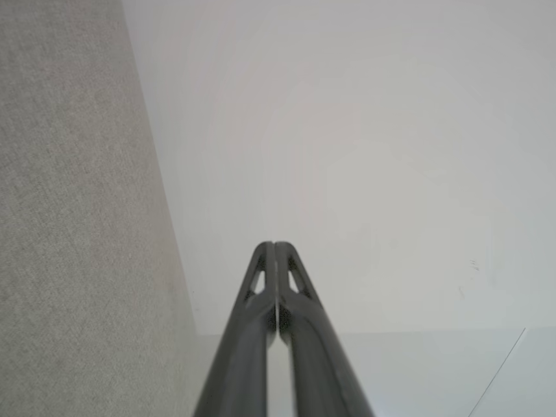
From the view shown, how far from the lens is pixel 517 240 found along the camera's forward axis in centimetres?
67.4

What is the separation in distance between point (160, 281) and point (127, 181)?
5.48 inches

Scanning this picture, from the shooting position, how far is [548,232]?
658mm

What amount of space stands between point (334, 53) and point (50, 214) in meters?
0.470

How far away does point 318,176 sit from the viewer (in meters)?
0.633

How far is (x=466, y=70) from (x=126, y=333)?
0.605 metres

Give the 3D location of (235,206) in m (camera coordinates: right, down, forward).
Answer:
(-0.089, -0.006, 0.677)

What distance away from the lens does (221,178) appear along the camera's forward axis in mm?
644

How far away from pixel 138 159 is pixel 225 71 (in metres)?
0.272

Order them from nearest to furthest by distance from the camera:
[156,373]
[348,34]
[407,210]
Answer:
[156,373] → [348,34] → [407,210]

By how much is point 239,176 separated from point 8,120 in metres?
0.473

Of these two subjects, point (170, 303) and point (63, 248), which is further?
point (170, 303)

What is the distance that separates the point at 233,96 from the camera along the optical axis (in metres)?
0.559

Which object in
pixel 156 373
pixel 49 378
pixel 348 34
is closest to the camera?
pixel 49 378

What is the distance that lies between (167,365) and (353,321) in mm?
567

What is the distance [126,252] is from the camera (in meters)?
0.303

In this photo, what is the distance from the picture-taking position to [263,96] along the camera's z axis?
0.558 metres

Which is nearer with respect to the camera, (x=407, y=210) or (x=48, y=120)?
(x=48, y=120)

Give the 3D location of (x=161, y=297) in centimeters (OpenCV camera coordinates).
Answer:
(-14.3, 10.9, 39.5)

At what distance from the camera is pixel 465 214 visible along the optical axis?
0.648 m

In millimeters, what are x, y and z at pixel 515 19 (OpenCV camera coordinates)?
(361, -288, 468)

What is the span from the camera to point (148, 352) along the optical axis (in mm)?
352

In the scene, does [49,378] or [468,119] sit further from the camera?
[468,119]
